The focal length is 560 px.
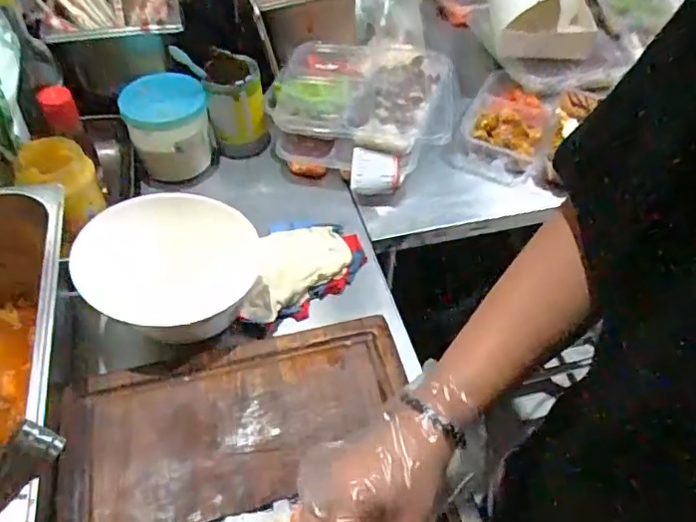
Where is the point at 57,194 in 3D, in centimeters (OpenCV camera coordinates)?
(-27.6, -6.3, 52.5)

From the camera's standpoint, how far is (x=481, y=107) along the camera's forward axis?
80.8 centimetres

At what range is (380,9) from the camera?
91.1cm

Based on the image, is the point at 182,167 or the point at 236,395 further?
the point at 182,167

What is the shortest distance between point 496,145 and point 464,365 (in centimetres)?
44.2

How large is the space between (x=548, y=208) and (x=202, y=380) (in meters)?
0.480

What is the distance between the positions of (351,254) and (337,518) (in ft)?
1.116

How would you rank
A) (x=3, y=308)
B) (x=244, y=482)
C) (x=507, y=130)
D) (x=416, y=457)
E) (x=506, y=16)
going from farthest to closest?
(x=506, y=16), (x=507, y=130), (x=3, y=308), (x=244, y=482), (x=416, y=457)

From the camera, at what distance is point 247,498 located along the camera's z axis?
45.0cm

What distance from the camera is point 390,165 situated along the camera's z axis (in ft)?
2.304

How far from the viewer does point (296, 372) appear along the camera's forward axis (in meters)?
0.517

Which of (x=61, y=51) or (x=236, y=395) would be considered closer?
(x=236, y=395)

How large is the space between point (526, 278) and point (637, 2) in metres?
0.806

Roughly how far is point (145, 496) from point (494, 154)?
58.9cm

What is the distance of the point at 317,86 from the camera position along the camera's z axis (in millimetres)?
744

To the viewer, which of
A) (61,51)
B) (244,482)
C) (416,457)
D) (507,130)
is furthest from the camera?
(507,130)

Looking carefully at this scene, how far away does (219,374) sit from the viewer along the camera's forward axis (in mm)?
511

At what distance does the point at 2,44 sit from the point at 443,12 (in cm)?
70.8

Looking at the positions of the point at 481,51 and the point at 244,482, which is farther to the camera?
the point at 481,51

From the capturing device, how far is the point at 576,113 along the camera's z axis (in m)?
0.777

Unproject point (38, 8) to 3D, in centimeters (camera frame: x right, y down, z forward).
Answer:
(-36.7, -30.0, 65.3)

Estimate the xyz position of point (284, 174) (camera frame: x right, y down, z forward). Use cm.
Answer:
(-8.4, -11.3, 73.5)

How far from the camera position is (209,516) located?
440 mm
